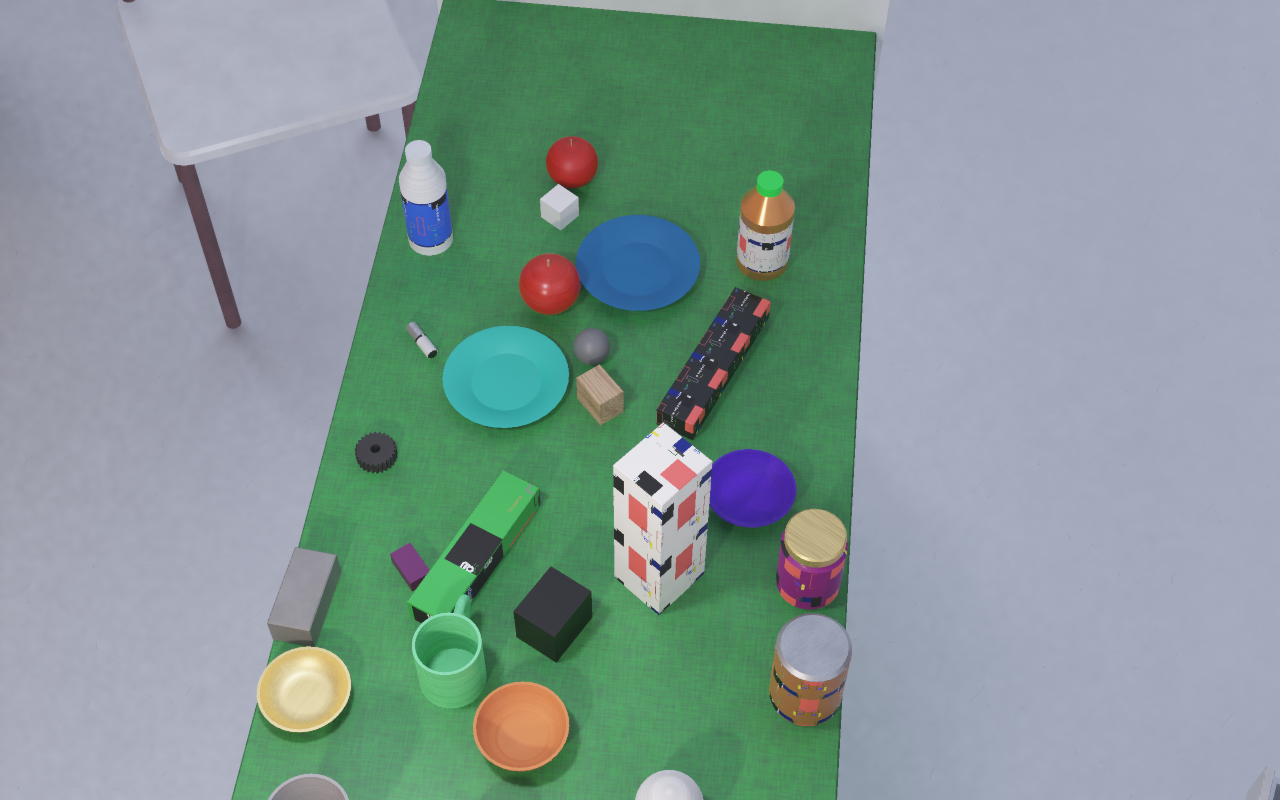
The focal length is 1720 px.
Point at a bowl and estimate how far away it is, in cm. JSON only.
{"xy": [521, 726], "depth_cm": 173.1}
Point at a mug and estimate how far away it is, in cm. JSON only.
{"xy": [450, 657], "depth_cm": 177.5}
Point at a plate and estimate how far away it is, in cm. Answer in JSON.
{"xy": [505, 376], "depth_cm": 198.1}
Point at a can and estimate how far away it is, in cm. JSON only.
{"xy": [810, 669], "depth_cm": 165.3}
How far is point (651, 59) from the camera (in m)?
2.287
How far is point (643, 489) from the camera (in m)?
1.638
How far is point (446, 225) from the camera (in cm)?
206.5
